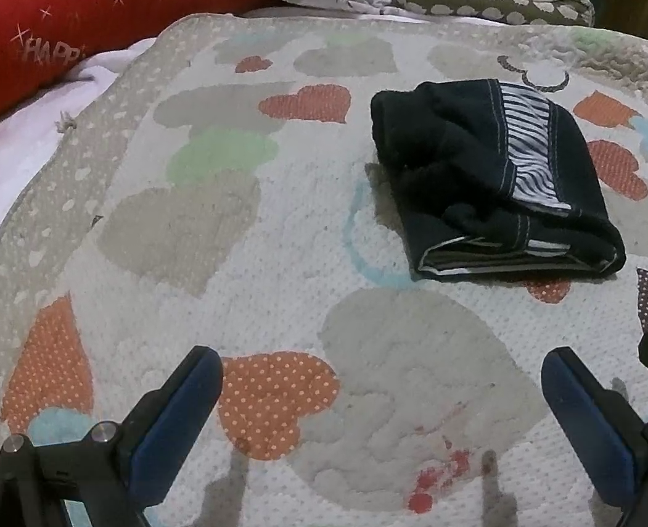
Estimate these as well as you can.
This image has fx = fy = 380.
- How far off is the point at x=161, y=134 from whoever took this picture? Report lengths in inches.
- 12.5 inches
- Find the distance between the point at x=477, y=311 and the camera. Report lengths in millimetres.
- 194 millimetres
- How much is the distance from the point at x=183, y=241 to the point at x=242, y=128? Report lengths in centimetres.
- 13.4 centimetres
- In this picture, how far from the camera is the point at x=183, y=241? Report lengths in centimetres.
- 23.3 centimetres
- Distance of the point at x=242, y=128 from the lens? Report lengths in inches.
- 12.4 inches
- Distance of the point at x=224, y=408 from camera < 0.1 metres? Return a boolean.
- false
